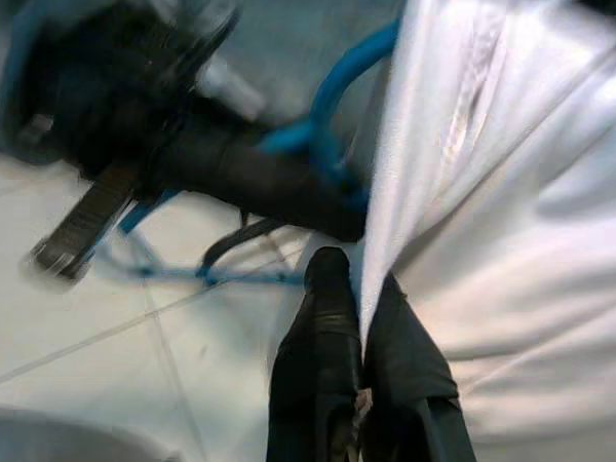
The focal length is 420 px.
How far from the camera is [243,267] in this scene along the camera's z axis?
907 millimetres

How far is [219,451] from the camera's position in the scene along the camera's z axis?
701 millimetres

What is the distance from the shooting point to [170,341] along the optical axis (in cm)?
82.2

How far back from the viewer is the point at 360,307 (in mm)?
71

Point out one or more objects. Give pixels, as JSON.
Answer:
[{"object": "white garment", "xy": [473, 209]}]

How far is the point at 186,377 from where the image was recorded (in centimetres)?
78.2

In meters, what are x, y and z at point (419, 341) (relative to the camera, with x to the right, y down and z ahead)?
(0.018, 0.018, 0.066)

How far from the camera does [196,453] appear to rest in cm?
69.7

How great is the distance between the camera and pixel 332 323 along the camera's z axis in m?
0.07

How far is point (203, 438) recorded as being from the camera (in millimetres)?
712

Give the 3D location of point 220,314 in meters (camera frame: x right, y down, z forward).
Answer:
(-0.178, 0.170, 0.845)
